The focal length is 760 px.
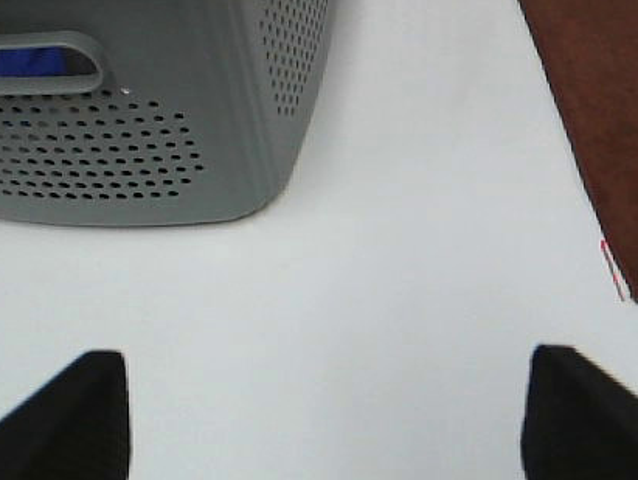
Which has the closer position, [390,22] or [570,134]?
[570,134]

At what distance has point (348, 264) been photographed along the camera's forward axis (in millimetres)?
439

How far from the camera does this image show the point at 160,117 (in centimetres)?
38.2

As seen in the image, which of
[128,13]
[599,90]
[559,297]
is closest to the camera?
[128,13]

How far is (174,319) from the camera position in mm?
432

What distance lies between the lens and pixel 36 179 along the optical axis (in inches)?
17.26

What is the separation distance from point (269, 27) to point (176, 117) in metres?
0.07

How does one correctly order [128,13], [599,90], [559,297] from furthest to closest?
1. [599,90]
2. [559,297]
3. [128,13]

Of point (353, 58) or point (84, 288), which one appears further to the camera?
point (353, 58)

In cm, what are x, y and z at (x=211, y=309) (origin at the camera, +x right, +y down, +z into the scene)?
(-6.0, 3.9, 43.3)

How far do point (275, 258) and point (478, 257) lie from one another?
0.12 meters

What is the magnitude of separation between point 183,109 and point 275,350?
0.14 metres

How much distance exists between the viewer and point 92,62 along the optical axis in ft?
1.21

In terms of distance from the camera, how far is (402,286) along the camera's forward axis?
42.6 centimetres

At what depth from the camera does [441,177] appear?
47.0 centimetres

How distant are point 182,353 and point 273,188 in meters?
0.11

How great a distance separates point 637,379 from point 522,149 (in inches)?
6.29

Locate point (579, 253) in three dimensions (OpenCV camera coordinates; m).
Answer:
(0.144, 0.008, 0.424)

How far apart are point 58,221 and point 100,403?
395 millimetres

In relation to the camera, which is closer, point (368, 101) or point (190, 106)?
point (190, 106)

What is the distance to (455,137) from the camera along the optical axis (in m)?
0.49

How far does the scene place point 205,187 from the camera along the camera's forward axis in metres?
0.43

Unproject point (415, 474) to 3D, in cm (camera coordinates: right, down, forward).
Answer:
(4.5, 10.9, 36.4)
